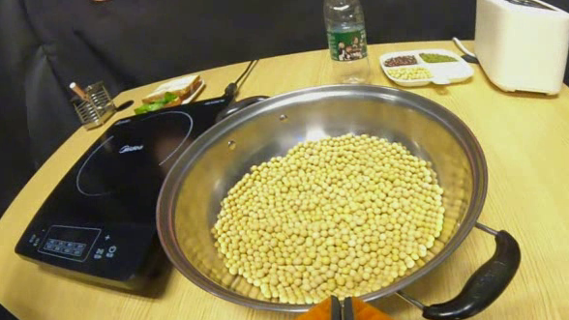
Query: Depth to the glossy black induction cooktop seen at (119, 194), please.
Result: Roughly 29.0 centimetres.
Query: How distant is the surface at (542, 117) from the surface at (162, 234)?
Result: The distance is about 45.3 centimetres.
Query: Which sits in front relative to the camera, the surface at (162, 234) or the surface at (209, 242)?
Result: The nearer one is the surface at (162, 234).
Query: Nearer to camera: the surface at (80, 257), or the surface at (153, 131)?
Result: the surface at (80, 257)
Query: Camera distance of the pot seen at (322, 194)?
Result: Approximately 26.6 centimetres.
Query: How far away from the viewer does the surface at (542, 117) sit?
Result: 30.1 centimetres.
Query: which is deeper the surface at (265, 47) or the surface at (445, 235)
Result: the surface at (265, 47)
